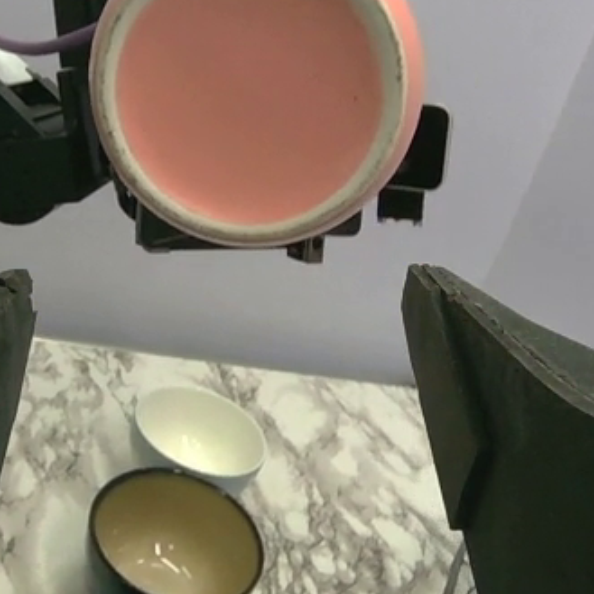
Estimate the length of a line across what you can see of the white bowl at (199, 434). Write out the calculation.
Physical span ≈ 12.1 cm
Edges: (133, 408), (265, 457)
Span in pixels = √((265 − 133)² + (457 − 408)²) = 141 px
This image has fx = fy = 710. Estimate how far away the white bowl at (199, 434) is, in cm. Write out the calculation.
Depth = focal length × physical span / span in pixels = 710 × 12.1 / 141 = 60.9 cm
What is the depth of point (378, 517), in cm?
67.7
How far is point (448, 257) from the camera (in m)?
0.968
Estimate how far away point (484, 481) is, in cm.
10.3
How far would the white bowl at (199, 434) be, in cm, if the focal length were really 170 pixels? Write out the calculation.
Depth = focal length × physical span / span in pixels = 170 × 12.1 / 141 = 14.6 cm
